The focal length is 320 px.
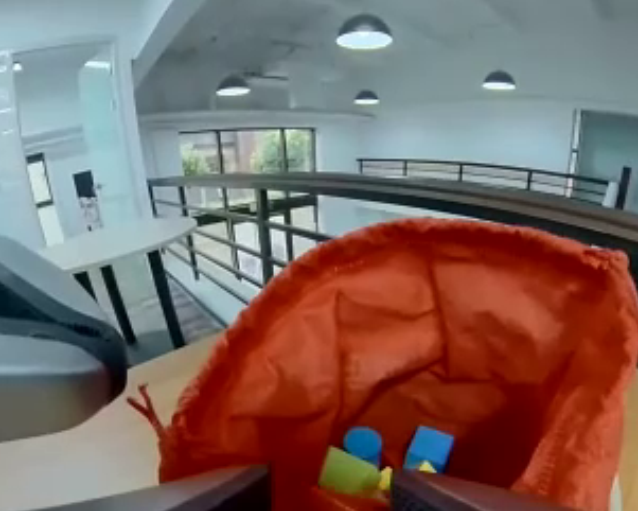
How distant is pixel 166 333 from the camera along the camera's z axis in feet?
6.902

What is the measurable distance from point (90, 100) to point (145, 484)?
4.055 metres

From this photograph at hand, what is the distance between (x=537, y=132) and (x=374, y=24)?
15.034 feet

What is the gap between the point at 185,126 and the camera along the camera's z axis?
5959 mm

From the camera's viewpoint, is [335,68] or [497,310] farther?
[335,68]

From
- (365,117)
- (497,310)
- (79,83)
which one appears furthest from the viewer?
(365,117)

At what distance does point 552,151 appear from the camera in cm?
531.4

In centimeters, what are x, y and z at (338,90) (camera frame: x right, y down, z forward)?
(41.2, -374.2, 703.7)

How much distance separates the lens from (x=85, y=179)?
425.0cm

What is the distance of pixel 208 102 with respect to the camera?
601.3 cm

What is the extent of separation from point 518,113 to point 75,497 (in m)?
7.387

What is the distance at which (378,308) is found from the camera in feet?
0.615

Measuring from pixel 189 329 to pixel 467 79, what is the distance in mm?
6664

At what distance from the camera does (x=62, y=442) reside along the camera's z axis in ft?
1.077

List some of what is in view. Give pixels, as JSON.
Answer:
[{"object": "green block", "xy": [344, 471]}, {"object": "blue block", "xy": [431, 446]}]

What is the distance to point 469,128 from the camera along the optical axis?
624.4 cm

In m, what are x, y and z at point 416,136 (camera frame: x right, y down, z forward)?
(2.175, -2.740, 7.085)

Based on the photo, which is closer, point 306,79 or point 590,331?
point 590,331
